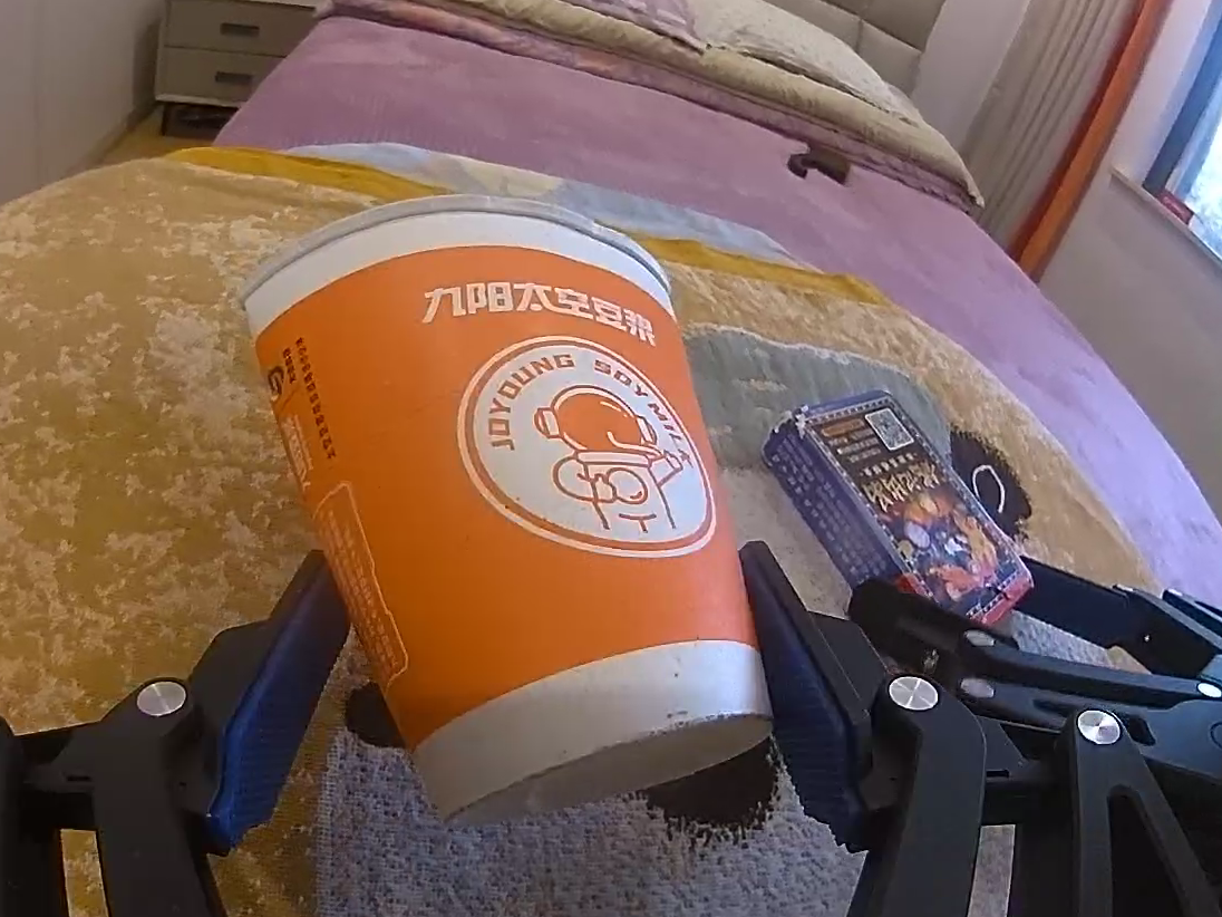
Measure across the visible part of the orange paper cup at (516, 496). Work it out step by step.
Physical span: about 6.0 cm
Opposite edges: (321, 547), (708, 447)
Apparent span = sqrt((708 - 321)^2 + (547 - 447)^2) = 400 px
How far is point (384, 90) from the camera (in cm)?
91.2
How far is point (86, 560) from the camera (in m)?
0.123
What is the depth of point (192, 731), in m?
0.067
